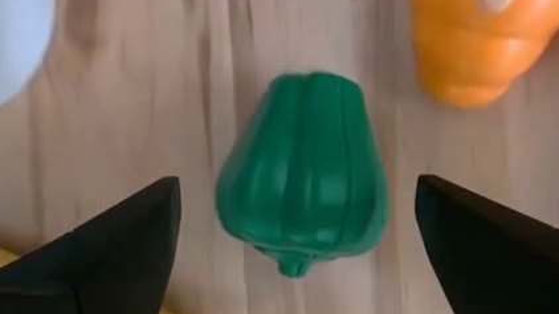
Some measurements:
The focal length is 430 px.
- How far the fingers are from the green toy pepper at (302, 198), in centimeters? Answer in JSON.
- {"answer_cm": 0.5}
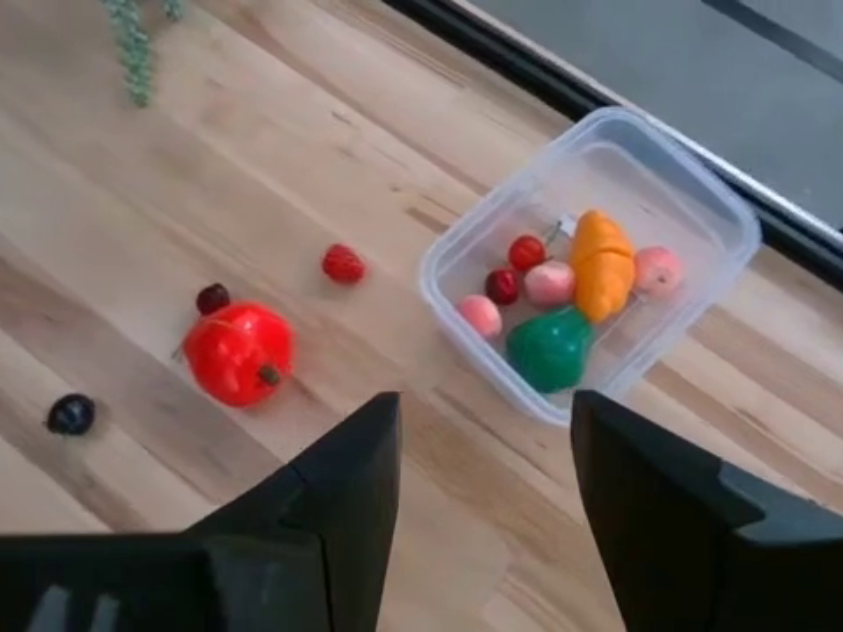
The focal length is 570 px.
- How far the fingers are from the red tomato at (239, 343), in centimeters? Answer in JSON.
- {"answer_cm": 23.5}
